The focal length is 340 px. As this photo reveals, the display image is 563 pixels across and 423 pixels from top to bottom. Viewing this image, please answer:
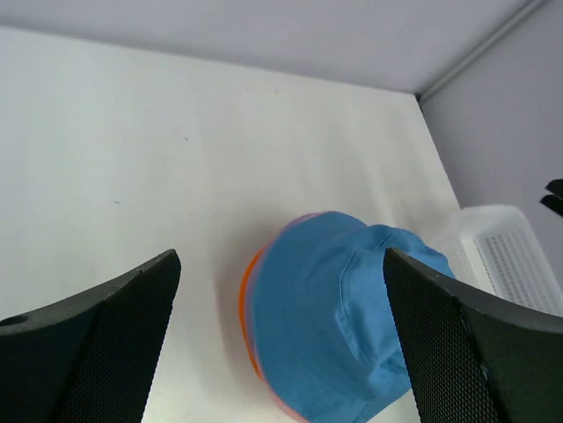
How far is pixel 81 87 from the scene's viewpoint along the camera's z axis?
518 millimetres

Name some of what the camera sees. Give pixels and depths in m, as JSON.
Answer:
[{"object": "white basket", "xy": [510, 256], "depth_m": 0.747}]

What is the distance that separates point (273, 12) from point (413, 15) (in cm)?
29.4

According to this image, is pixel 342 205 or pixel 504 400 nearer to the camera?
pixel 504 400

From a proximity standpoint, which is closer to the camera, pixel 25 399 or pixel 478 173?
pixel 25 399

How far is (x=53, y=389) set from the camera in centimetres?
6.8

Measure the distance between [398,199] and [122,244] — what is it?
54.2 centimetres

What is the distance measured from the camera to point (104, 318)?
0.284ft

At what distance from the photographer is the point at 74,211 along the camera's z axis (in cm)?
44.8

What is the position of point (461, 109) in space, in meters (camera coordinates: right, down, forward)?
(0.472, -0.264, 0.872)

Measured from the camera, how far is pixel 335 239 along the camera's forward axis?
344 millimetres

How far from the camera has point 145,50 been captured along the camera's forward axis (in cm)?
59.5

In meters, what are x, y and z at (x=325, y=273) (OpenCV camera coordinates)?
(0.042, 0.056, 0.313)

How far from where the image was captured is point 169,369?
428 millimetres

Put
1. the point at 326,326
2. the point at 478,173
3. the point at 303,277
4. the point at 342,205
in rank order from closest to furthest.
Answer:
the point at 326,326 < the point at 303,277 < the point at 342,205 < the point at 478,173

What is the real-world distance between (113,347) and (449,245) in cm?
64.9

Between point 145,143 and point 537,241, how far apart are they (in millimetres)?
796

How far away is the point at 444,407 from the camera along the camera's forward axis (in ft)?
0.302
